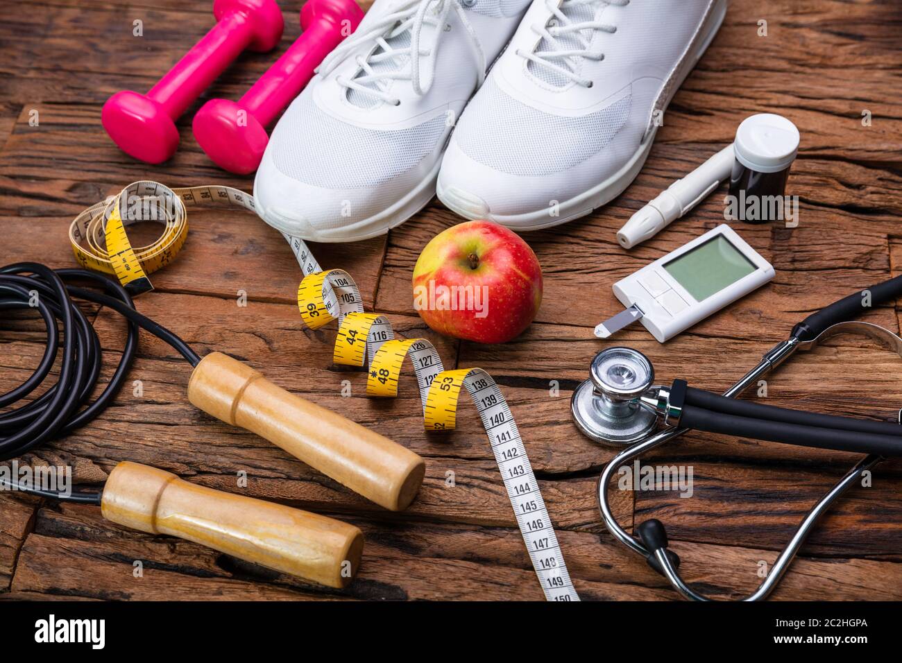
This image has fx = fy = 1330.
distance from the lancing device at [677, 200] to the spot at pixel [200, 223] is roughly 28.3 centimetres
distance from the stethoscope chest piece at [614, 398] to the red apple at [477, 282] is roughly 9.4 centimetres
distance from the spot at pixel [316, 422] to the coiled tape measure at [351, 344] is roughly 6.7 centimetres
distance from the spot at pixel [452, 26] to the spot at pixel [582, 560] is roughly 32.6 centimetres
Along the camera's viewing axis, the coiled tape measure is 71.7 centimetres out.
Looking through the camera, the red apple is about 69.5 centimetres away.
